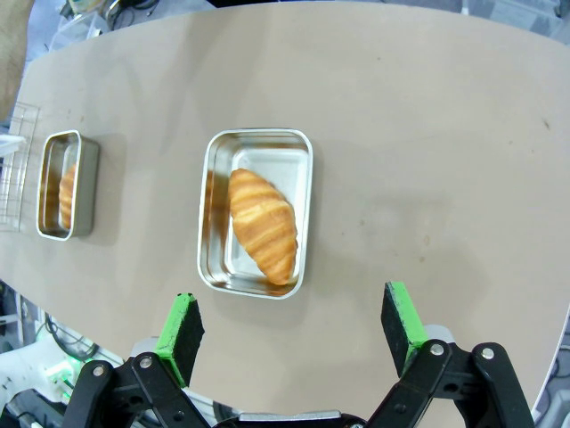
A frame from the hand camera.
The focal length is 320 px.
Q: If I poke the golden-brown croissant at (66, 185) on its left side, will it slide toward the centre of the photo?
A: Yes
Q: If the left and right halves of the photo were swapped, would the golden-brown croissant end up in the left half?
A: No
